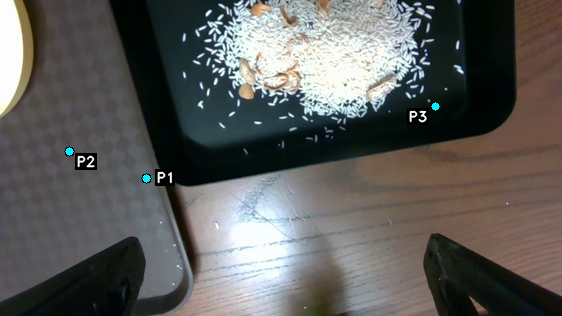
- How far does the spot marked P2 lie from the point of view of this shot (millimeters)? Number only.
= 270
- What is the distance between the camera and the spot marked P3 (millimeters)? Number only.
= 244
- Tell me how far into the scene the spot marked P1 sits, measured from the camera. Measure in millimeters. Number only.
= 272
